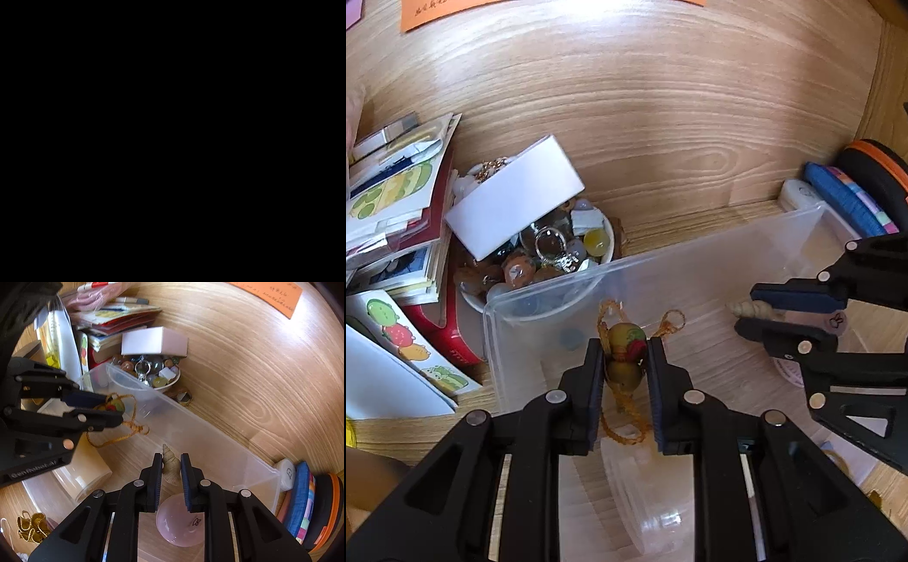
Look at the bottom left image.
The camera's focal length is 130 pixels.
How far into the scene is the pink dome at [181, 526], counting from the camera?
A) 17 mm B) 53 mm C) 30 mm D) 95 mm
D

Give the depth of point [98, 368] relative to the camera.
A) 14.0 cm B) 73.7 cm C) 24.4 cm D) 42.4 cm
A

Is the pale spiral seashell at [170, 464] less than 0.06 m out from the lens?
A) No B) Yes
A

